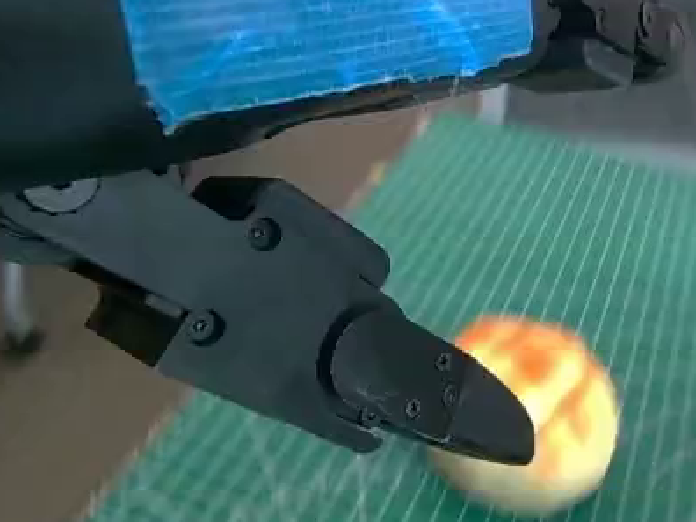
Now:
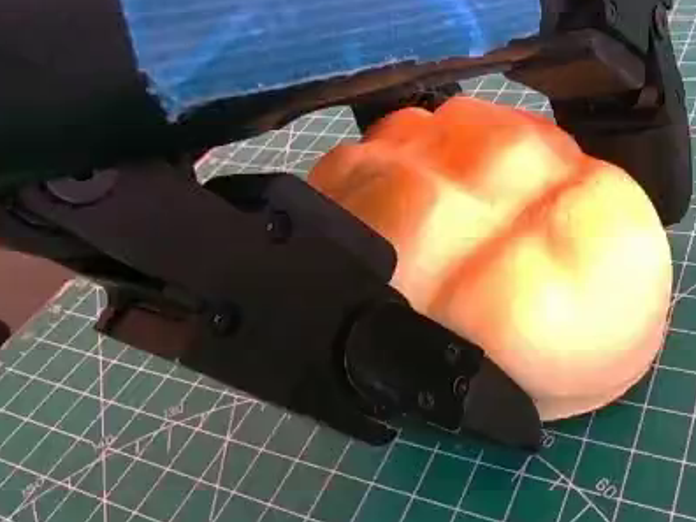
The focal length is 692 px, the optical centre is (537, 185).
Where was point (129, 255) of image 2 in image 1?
on the gripper
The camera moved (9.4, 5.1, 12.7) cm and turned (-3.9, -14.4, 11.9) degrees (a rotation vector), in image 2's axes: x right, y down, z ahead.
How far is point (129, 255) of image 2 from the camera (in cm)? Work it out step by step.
Same point in image 1: it moves with the camera, so can't triangulate
Depth by eye ≈ 6.8 cm
